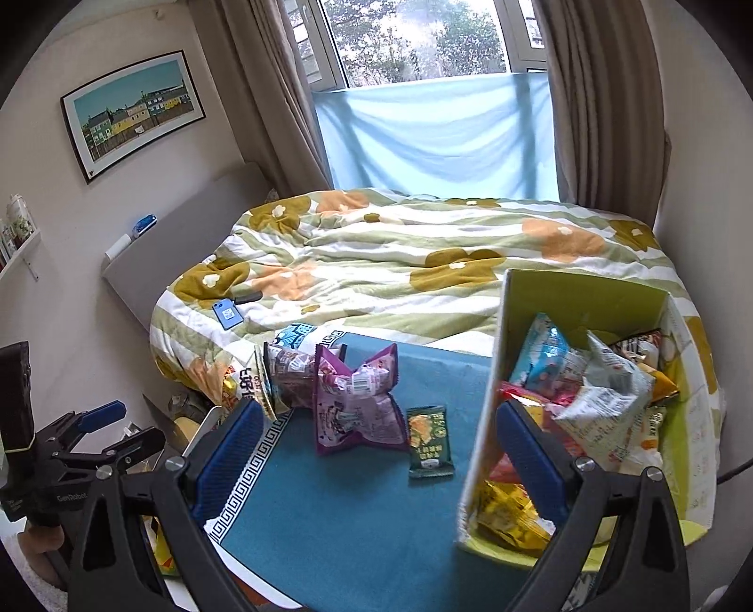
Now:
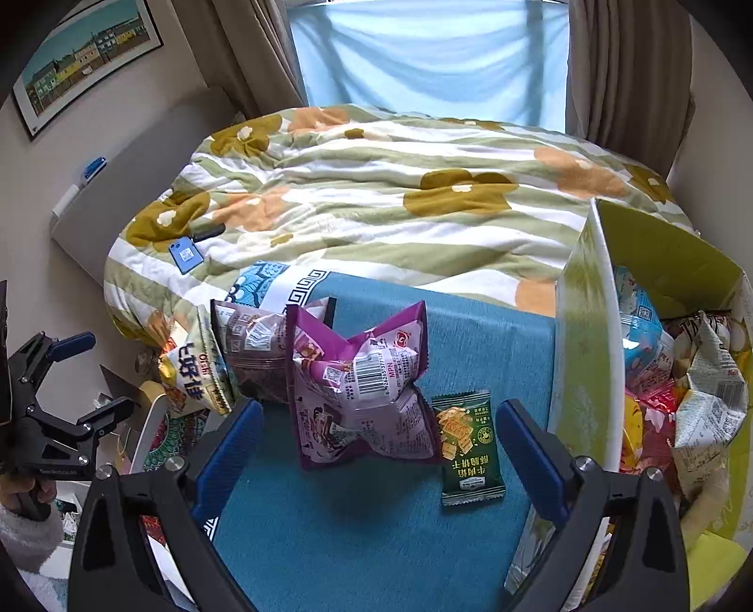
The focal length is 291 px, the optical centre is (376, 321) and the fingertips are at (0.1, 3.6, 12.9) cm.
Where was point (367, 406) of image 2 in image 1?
[357, 398]
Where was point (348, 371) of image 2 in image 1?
[348, 380]
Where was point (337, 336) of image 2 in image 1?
[346, 367]
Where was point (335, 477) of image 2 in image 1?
[339, 459]
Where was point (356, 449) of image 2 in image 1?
[354, 439]
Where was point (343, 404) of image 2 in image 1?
[344, 397]
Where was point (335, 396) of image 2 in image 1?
[340, 392]
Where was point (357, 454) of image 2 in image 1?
[354, 443]
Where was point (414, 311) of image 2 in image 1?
[389, 348]
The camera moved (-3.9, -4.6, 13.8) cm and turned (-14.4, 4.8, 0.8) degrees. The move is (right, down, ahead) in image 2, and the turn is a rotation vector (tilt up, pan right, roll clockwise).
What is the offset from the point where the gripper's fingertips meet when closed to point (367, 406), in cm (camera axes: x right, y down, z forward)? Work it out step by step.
Same point in image 1: (357, 398)
Lens distortion: small
Corrected for the turn = (357, 398) rotated by (14.4, -4.8, -0.8) degrees = (334, 324)
Disparity in y = 324 − 406 = -82 px
Pixels from centre = 324 − 321 = 3 px
Depth = (focal length × move down − pixels from centre × move ahead) ÷ disparity = (291 × (-4.6) − 3 × 13.8) ÷ (-82) = (-1338.6 − 41.4) ÷ (-82) = -1380 ÷ (-82) = 16.8 cm
Right of the camera ≈ -0.5 cm
Down from the camera ≈ 5.1 cm
From the fingertips = (right, down, depth) − fingertips = (-0.5, 5.1, 16.8) − (0.1, 3.6, 12.9) = (-0.6, 1.5, 3.9) cm
Between the fingers? no
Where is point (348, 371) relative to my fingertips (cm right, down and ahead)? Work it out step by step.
Same point in image 1: (348, 380)
Lens distortion: small
Corrected for the turn = (348, 380) rotated by (14.4, -4.8, -0.8) degrees = (324, 307)
Disparity in y = 307 − 371 = -64 px
Pixels from centre = 307 − 321 = -14 px
Depth = (focal length × move down − pixels from centre × move ahead) ÷ disparity = (291 × (-4.6) − (-14) × 13.8) ÷ (-64) = (-1338.6 − (-193.2)) ÷ (-64) = -1145.4 ÷ (-64) = 17.9 cm
Right of the camera = (x − centre x) × depth ÷ focal length = (348 − 376) × 17.9 ÷ 291 = -1.7 cm
Down from the camera = (y − centre y) × depth ÷ focal length = (371 − 321) × 17.9 ÷ 291 = 3.1 cm
From the fingertips = (right, down, depth) − fingertips = (-1.7, 3.1, 17.9) − (0.1, 3.6, 12.9) = (-1.8, -0.5, 5.0) cm
Between the fingers? no
